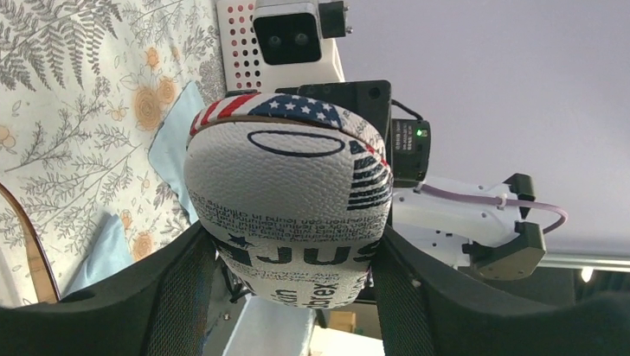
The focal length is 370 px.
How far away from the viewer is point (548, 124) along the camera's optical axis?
732 mm

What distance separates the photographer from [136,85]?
35.8cm

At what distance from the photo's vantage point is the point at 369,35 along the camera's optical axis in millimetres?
714

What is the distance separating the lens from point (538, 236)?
39.8 centimetres

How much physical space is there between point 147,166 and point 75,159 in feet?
0.291

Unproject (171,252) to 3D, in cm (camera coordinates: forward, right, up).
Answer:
(10.1, -4.0, -2.1)

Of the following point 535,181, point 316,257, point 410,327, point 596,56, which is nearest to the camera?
point 410,327

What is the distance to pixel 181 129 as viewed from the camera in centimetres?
43.4

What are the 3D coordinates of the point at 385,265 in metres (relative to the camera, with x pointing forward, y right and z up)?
(0.117, 0.022, -0.027)

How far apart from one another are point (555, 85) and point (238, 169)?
0.775 metres

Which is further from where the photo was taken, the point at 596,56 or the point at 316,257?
the point at 596,56

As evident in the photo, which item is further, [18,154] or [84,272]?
[84,272]

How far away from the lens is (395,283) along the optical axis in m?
0.108

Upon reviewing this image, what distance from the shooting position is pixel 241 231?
0.353 feet

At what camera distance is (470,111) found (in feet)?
2.458

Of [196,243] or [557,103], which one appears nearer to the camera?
[196,243]

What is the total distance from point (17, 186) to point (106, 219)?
0.287 feet

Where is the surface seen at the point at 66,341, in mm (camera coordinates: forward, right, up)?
(49, -34, -22)

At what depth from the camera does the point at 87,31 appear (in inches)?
11.80

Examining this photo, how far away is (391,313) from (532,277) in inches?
43.74

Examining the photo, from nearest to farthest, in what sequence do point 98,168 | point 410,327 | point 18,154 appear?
1. point 410,327
2. point 18,154
3. point 98,168

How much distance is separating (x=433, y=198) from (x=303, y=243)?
322 mm

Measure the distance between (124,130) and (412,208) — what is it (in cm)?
29.8
